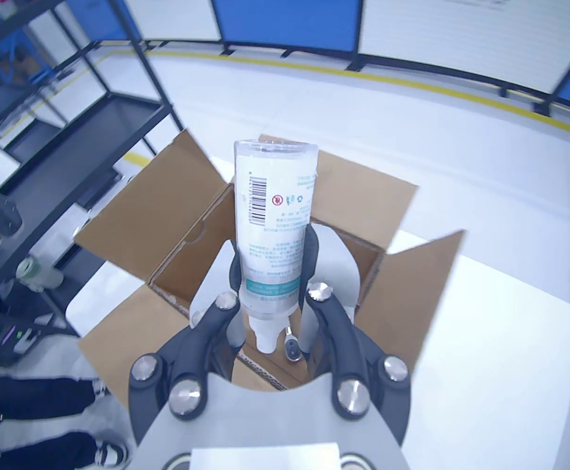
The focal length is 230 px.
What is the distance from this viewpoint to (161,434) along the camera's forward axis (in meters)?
0.058

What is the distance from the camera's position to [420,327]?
7.68 inches

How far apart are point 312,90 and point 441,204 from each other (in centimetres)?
142.9

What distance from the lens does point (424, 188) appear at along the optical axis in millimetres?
1359

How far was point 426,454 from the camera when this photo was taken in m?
0.338

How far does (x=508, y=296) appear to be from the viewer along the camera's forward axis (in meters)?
0.425

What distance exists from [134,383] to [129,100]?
102.0 centimetres

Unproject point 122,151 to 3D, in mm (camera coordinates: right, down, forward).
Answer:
(-480, -240, 646)

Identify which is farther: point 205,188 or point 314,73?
point 314,73

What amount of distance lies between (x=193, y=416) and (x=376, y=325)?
239 mm

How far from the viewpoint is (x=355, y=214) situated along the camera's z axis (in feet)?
1.164

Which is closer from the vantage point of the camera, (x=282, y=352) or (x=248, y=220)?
(x=248, y=220)

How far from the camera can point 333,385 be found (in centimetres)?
6.4

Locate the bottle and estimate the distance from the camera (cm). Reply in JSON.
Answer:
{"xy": [273, 229], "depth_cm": 11.0}

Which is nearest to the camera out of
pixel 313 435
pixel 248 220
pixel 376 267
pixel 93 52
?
pixel 313 435

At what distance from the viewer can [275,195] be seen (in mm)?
103

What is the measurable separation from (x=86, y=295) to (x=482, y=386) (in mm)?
831

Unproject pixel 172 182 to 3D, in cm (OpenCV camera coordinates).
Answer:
(-18.0, -7.8, 35.5)
